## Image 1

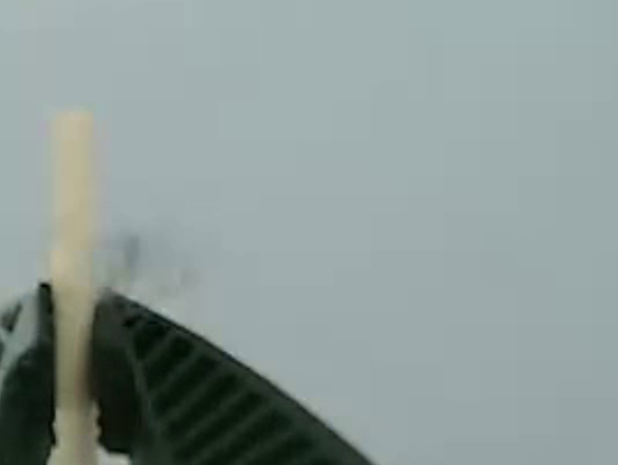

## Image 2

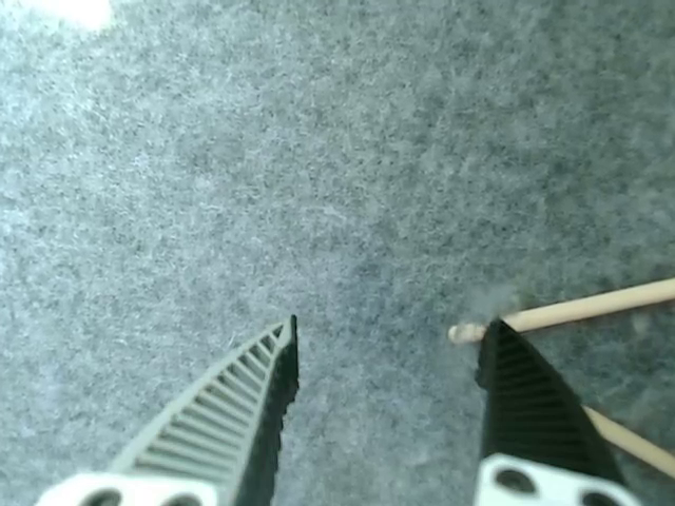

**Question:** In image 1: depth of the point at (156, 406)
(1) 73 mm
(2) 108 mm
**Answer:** 2

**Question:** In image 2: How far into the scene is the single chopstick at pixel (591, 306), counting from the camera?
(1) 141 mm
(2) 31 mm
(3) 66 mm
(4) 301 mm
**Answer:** 1

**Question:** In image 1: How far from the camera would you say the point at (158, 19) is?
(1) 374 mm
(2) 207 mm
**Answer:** 1

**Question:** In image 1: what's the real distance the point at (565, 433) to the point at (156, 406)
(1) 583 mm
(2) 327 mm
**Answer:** 1

